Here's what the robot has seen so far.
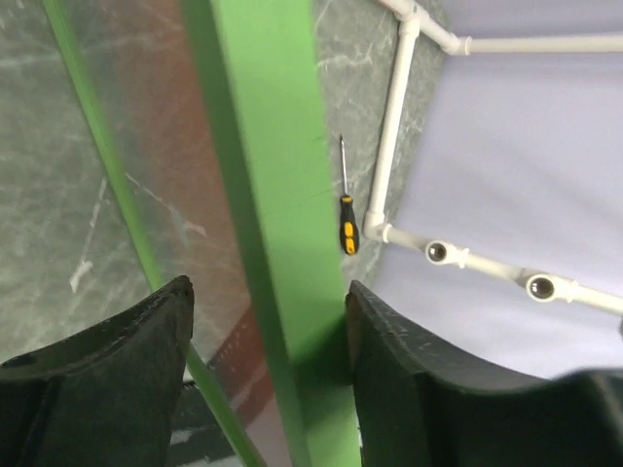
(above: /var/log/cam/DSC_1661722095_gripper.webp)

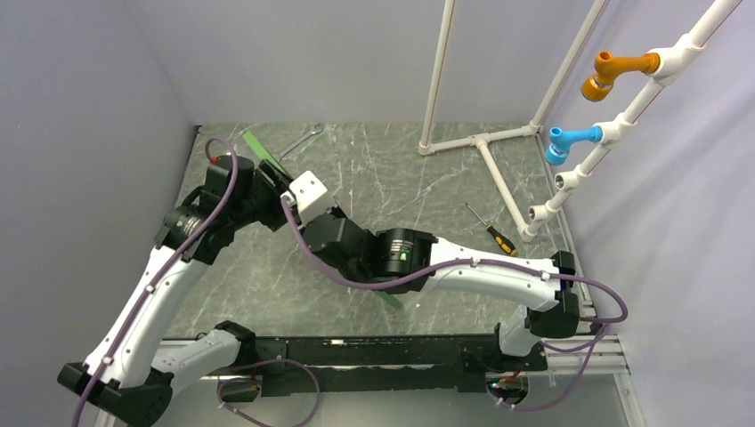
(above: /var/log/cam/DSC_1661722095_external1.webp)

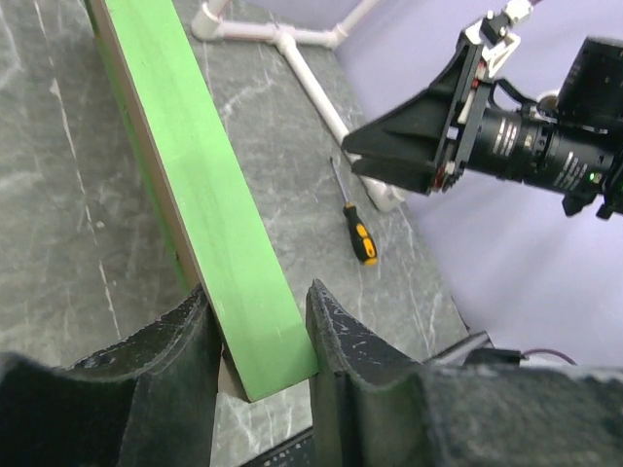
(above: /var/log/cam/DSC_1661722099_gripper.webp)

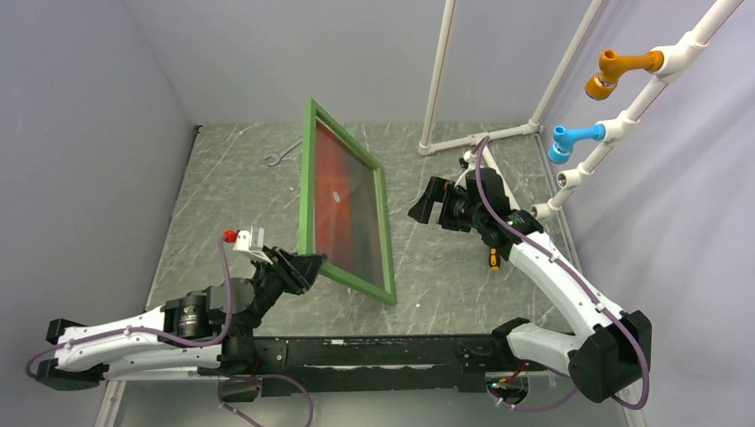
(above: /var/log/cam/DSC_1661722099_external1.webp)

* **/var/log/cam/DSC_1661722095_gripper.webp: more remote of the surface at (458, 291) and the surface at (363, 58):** the surface at (458, 291)
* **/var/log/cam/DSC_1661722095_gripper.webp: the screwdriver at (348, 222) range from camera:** 694 mm
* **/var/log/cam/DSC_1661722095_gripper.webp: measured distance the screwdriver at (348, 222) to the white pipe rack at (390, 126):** 182 mm
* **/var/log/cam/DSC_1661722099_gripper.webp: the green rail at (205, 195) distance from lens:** 127 mm
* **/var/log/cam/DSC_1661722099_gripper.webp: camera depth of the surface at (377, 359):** 80 mm
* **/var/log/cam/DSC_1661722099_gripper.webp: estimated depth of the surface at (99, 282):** 369 mm
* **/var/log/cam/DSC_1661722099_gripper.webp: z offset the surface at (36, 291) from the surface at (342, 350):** 247 mm
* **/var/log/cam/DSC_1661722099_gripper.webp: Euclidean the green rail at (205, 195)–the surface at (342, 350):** 67 mm
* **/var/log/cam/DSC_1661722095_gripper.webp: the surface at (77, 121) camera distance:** 346 mm
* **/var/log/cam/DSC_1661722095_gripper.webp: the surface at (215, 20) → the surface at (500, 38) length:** 857 mm
